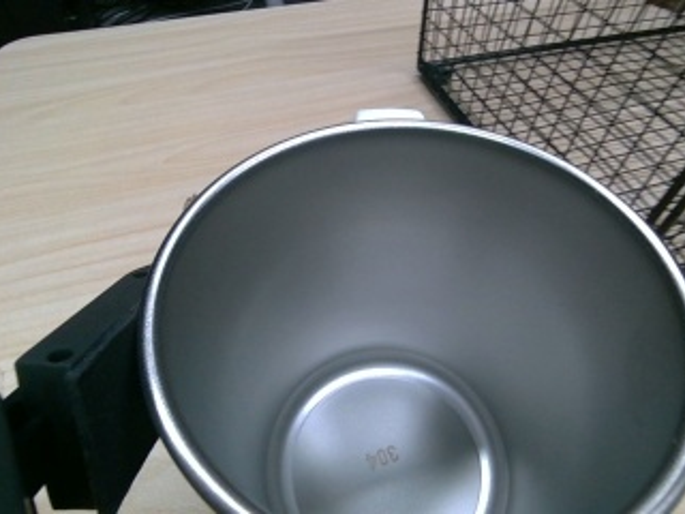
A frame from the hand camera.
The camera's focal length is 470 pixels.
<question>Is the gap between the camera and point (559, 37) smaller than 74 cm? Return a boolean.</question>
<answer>true</answer>
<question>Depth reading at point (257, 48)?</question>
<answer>The depth is 34.3 cm.</answer>
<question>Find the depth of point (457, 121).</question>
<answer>28.4 cm from the camera.</answer>
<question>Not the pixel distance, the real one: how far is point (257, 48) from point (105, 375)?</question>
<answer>I'd say 32.5 cm.</answer>
